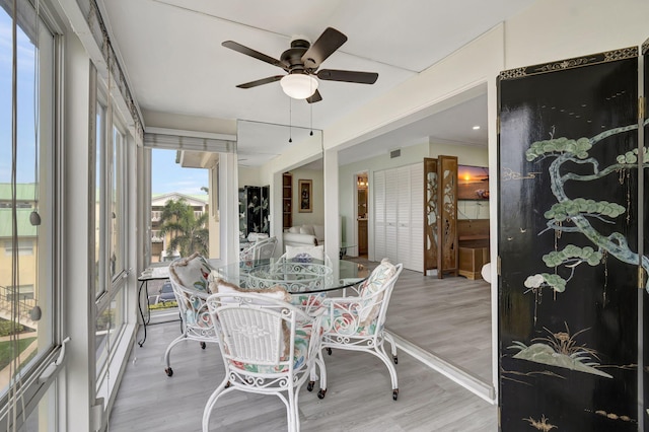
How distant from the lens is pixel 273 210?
4363mm

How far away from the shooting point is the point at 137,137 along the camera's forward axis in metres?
3.12

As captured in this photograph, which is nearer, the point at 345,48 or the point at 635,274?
the point at 635,274

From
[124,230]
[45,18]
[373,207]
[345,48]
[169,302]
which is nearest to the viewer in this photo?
[45,18]

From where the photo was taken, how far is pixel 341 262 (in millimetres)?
3406

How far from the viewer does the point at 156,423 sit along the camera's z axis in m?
1.79

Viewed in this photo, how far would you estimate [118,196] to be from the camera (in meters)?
2.85

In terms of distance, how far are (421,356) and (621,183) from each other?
1900mm

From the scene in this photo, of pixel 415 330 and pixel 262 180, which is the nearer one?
pixel 415 330

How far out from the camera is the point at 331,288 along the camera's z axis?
2189mm

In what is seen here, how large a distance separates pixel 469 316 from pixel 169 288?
3747 millimetres

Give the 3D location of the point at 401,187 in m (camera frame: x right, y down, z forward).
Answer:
(1.67, -0.63, 6.45)

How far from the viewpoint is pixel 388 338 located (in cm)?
240

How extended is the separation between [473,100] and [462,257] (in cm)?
298

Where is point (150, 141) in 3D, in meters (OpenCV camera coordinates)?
(-2.05, -0.88, 3.49)

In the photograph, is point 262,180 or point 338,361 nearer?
point 338,361

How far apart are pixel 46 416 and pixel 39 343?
1.30 ft

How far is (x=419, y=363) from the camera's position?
2525 millimetres

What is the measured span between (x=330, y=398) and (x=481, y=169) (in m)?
5.80

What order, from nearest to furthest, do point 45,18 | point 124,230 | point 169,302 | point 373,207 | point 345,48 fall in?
point 45,18, point 345,48, point 124,230, point 169,302, point 373,207

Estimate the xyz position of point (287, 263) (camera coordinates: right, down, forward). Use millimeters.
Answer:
(-405, 516, 3246)

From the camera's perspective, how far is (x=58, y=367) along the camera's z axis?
1.33m

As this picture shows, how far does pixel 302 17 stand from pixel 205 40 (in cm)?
75
